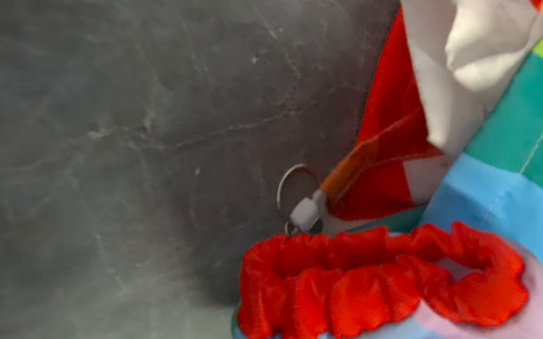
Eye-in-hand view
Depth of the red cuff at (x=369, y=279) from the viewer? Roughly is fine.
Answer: 12 cm
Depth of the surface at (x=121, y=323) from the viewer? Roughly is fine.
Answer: 15 cm
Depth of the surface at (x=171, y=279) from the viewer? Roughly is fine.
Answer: 15 cm
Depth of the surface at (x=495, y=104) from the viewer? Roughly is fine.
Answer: 13 cm
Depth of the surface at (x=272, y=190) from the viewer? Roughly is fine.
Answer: 17 cm
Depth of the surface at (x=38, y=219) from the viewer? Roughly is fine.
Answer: 14 cm
